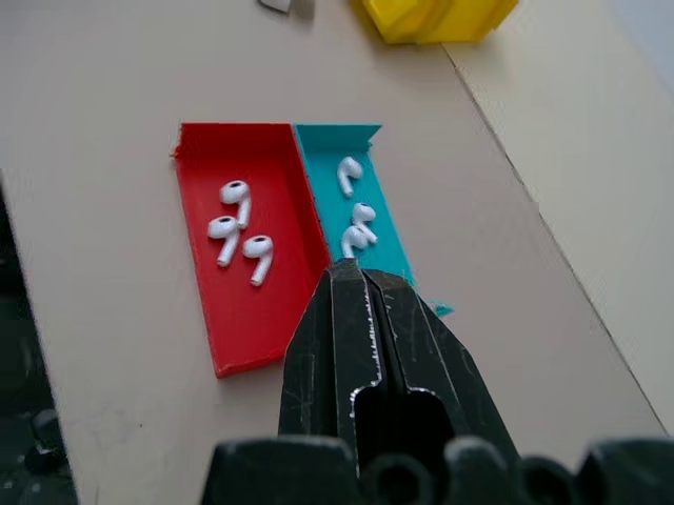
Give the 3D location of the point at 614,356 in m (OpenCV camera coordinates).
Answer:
(0.237, 0.088, 0.345)

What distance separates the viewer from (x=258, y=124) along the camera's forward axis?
0.268 m

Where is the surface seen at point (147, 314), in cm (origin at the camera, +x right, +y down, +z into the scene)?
(-10.2, 3.5, 23.0)

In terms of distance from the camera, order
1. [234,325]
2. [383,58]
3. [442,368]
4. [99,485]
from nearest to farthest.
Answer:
1. [442,368]
2. [99,485]
3. [234,325]
4. [383,58]

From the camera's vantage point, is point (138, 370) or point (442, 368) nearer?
point (442, 368)

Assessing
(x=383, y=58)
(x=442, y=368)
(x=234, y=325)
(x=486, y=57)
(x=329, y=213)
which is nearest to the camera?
(x=442, y=368)

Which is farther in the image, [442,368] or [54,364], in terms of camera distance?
[54,364]

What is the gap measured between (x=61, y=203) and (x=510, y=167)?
367mm

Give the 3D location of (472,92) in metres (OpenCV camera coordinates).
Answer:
(0.144, -0.164, 0.424)

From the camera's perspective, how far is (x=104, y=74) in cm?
28.0

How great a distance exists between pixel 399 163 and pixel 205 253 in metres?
0.177

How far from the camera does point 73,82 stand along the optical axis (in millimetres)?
270

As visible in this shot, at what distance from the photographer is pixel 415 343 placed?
0.066 m

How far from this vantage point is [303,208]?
27.3cm

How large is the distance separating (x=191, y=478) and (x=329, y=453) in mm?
196

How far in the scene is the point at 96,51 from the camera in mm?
285

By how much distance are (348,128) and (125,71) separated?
0.160m

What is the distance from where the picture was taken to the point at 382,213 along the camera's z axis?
0.314 m

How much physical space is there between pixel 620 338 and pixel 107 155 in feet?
1.392

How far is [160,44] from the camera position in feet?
1.007

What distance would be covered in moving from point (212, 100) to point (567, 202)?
0.341 meters

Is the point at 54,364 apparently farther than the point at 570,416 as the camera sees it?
No

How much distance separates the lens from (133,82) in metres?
0.286
